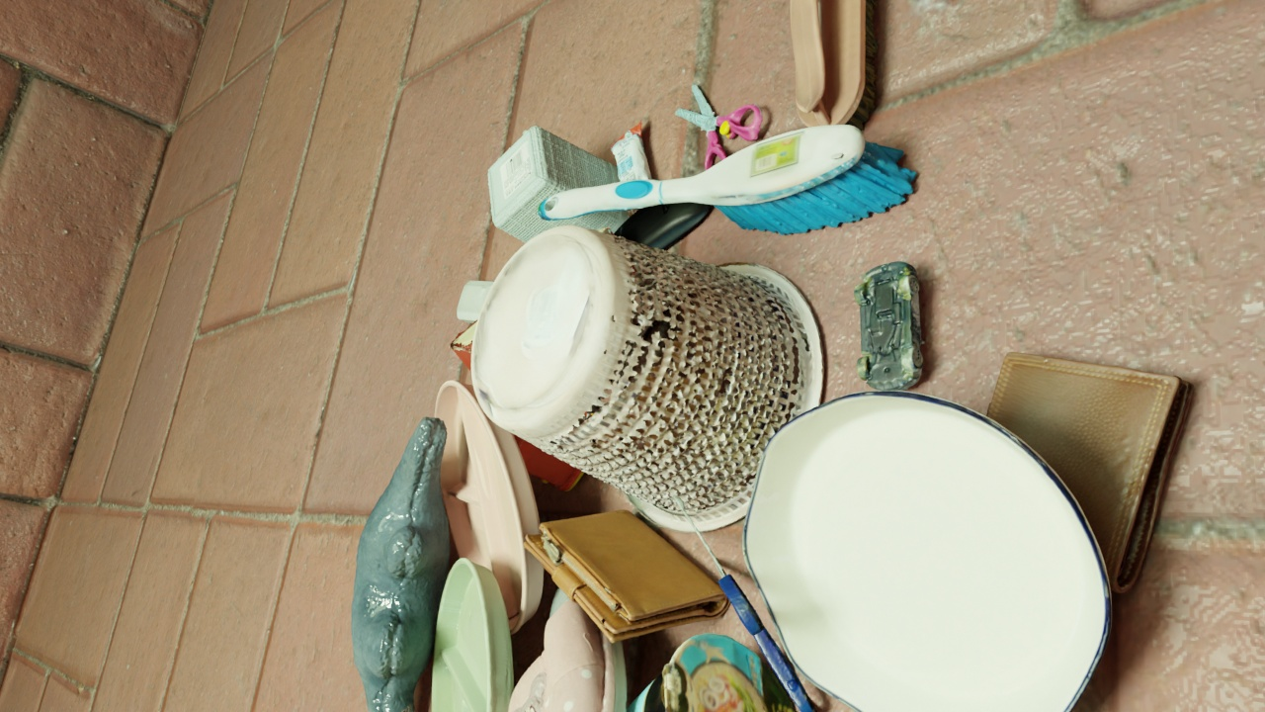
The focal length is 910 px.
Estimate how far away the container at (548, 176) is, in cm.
89.0
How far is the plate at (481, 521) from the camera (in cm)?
81.1
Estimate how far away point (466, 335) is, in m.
0.768
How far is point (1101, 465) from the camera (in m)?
0.496
